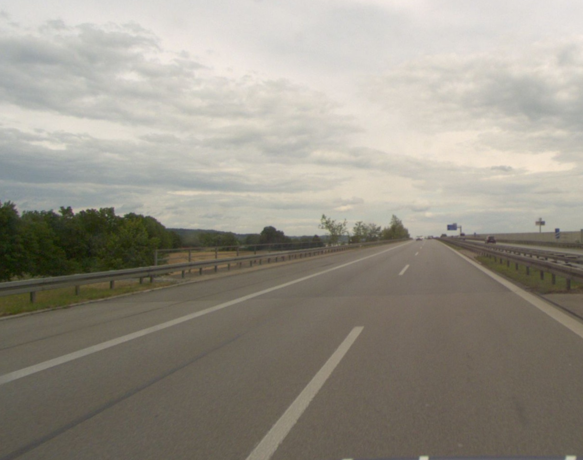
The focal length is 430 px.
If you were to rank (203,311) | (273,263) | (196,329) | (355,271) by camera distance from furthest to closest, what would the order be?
(273,263), (355,271), (203,311), (196,329)

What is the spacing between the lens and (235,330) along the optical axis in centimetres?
873

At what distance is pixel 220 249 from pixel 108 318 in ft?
41.7

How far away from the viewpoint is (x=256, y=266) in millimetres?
26060

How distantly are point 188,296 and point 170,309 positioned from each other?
2396 mm

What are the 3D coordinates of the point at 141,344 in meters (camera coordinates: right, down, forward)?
(-2.27, 1.91, 8.22)

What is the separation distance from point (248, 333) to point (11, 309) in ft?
24.3

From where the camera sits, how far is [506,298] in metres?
9.65

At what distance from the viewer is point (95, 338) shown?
30.0 ft

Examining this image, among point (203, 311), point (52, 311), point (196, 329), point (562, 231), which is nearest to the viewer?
point (196, 329)

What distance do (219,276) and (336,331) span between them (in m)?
13.6

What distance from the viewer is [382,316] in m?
8.79

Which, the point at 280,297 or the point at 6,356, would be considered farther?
the point at 280,297

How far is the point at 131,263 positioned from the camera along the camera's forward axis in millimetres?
27278

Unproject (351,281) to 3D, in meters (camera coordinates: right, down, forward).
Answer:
(2.32, 1.91, 15.99)

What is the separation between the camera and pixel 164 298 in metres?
14.6

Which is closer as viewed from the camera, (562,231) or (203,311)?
(203,311)

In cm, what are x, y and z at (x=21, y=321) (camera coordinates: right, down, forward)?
(-549, 202, 1169)

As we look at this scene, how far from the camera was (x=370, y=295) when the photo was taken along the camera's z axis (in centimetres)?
1196

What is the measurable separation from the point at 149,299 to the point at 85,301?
1486 millimetres

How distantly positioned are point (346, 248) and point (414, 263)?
86.7 feet

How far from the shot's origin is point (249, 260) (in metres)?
24.3

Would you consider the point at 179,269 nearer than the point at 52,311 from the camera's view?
No
